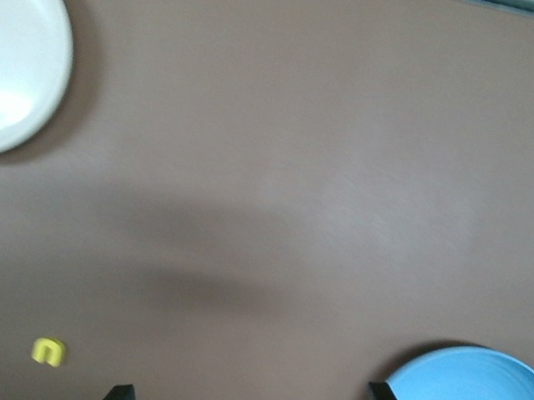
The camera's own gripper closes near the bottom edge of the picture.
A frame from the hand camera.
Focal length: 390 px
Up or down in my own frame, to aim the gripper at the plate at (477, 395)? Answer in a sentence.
In the end effector's frame, pointing straight at the plate at (477, 395) requires the gripper to move down.
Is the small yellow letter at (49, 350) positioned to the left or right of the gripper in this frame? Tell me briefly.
Should be left.
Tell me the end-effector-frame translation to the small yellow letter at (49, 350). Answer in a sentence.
Move the gripper 8.4 inches left, 2.7 inches down and 8.5 inches forward.
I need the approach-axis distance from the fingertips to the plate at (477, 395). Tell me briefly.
8.2 inches forward.
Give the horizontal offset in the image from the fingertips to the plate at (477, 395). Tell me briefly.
Close to 8.2 inches right.
